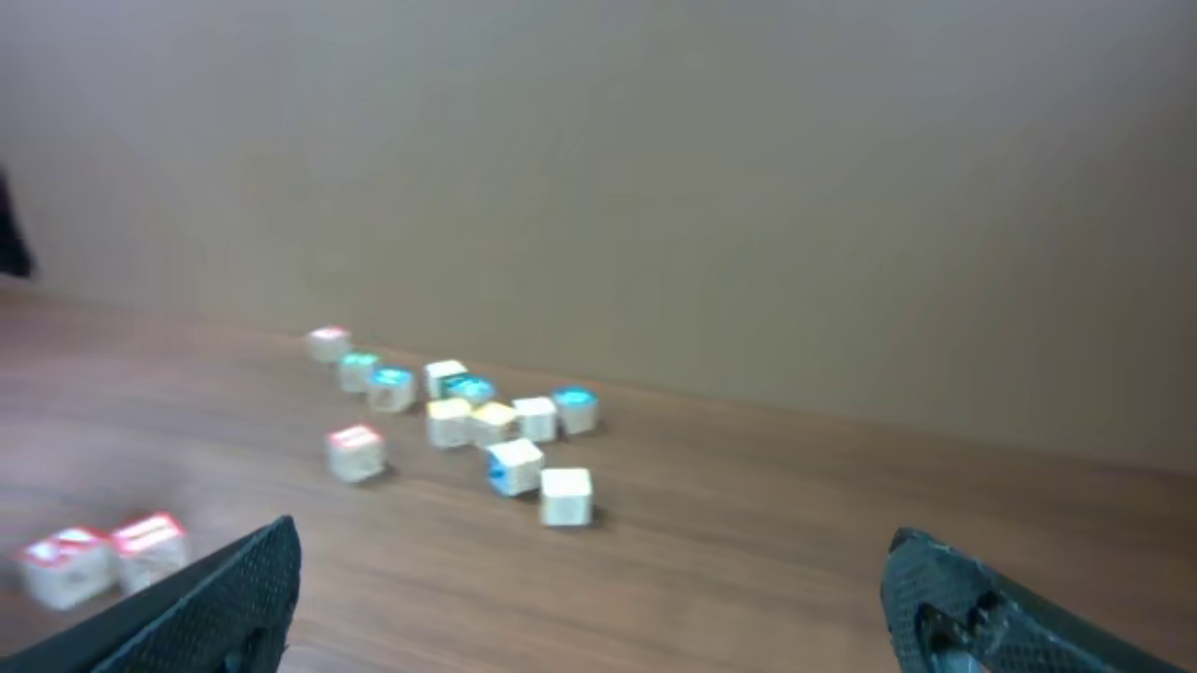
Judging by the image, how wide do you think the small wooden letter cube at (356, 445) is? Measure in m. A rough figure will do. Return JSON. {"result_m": 0.04}
